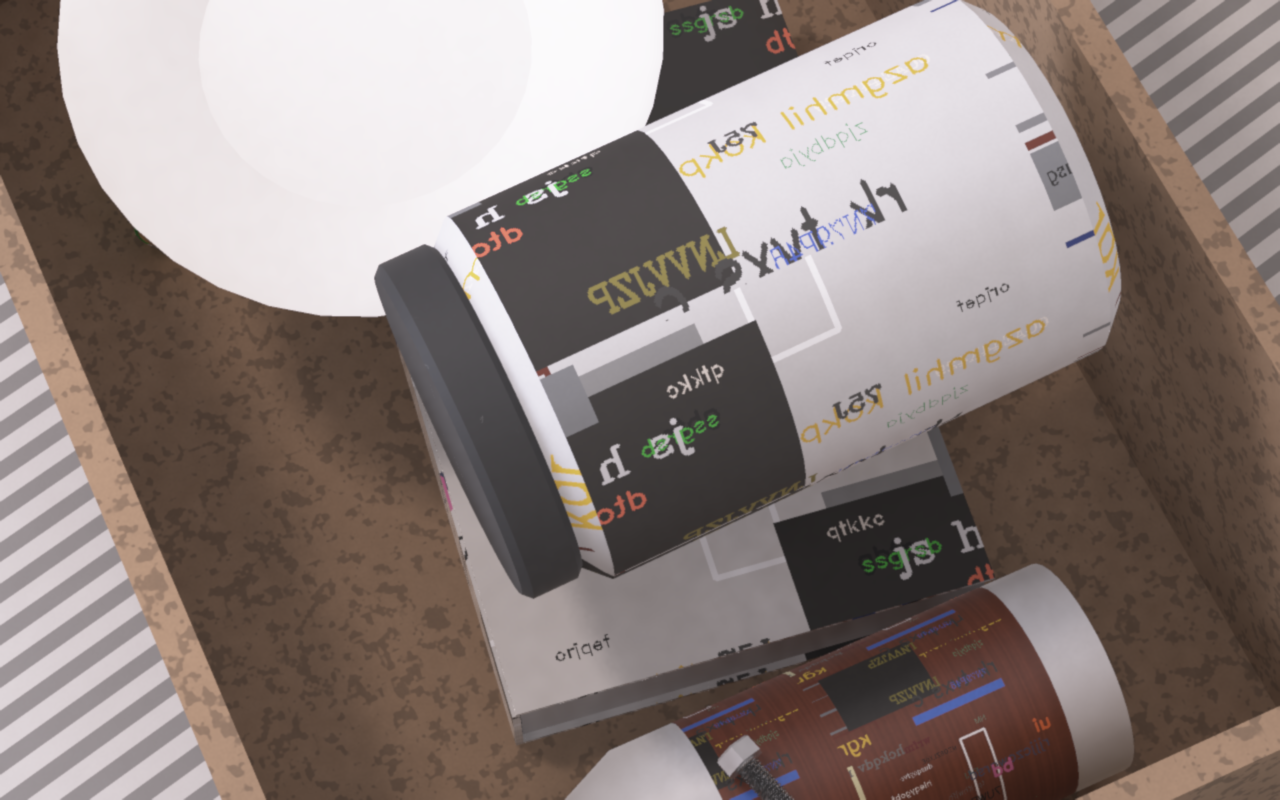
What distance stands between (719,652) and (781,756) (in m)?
0.05

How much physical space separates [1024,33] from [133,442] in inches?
10.09

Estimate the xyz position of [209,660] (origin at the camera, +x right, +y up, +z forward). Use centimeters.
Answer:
(-11.0, -6.7, 78.0)

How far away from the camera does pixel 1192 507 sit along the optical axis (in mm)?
773

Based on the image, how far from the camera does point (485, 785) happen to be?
2.511 feet

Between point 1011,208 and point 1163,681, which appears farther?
point 1163,681

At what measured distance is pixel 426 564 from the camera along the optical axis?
79.1 cm

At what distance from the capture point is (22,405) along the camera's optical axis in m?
0.81

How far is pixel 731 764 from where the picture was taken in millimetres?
701

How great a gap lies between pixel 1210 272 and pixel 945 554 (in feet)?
0.36

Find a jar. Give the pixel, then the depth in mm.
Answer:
[755, 293], 646 mm

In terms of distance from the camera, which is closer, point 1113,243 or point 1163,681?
point 1113,243

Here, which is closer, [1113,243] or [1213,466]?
[1113,243]

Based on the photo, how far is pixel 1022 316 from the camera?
66.3cm

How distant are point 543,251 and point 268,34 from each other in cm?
14.8

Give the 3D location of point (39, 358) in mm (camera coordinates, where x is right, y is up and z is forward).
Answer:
(-135, 9, 687)

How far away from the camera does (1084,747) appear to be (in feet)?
2.38

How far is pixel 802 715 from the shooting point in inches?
28.21
